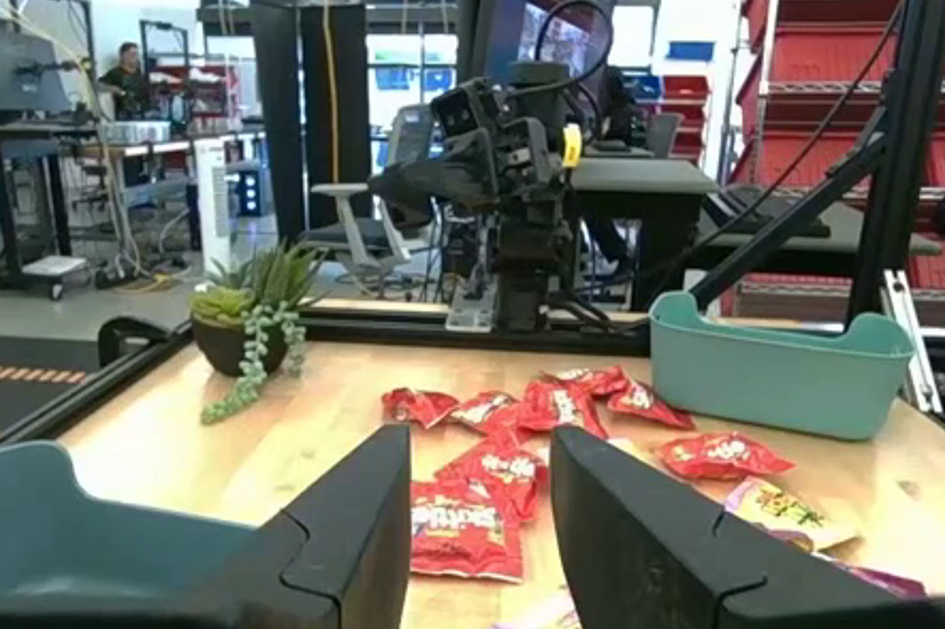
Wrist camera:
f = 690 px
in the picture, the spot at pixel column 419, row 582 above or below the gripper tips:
Below.
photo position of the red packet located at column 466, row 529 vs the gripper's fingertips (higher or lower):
Lower.
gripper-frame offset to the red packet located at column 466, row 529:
0.008 m to the right, 0.187 m down, 0.238 m forward.
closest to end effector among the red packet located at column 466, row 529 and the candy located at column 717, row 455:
The red packet.
